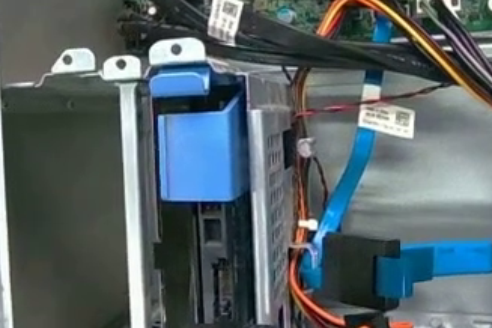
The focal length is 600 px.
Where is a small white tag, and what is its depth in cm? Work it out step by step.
Pixel: (394, 121)
Edge pixels: (359, 112), (415, 125)
Size in pixels = sqrt((415 - 359)**2 + (125 - 112)**2) = 57 px
Actual size ~ 2.6 cm
Distance from the camera = focal length * actual size / size in pixels = 600 * 2.6 / 57 = 27.4 cm
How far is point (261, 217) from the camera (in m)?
0.19
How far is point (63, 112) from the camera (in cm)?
27.0
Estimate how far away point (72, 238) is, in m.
0.27
